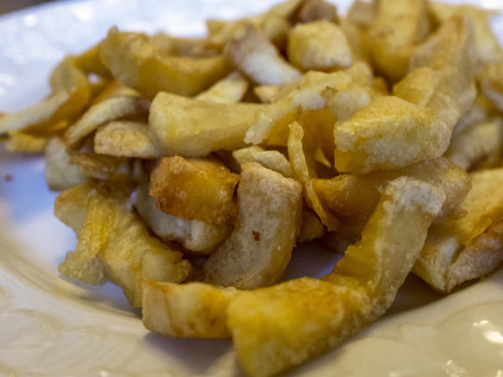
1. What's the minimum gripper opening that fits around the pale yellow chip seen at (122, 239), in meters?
0.018 meters
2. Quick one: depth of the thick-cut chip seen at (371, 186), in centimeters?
17.3 centimeters
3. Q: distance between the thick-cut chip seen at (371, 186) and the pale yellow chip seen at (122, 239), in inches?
3.2 inches
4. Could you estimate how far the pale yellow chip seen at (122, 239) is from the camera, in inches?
7.7 inches
